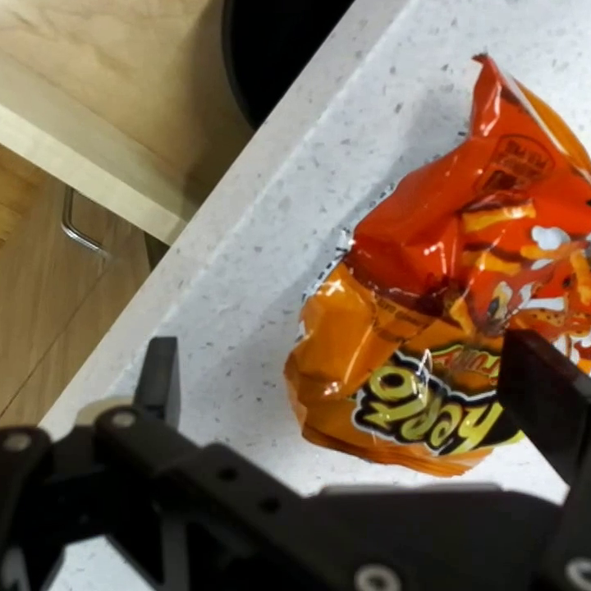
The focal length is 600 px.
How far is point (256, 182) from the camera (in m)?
0.184
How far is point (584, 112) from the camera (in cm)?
18.5
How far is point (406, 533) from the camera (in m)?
0.088
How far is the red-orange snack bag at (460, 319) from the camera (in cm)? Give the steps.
Physical size ≈ 11.0 cm
Edges: (363, 456), (583, 149)
Size in pixels = √((583 − 363)² + (456 − 149)²) = 378 px
Distance = focal length × physical size / size in pixels = 600 × 11.0 / 378 = 17.5 cm
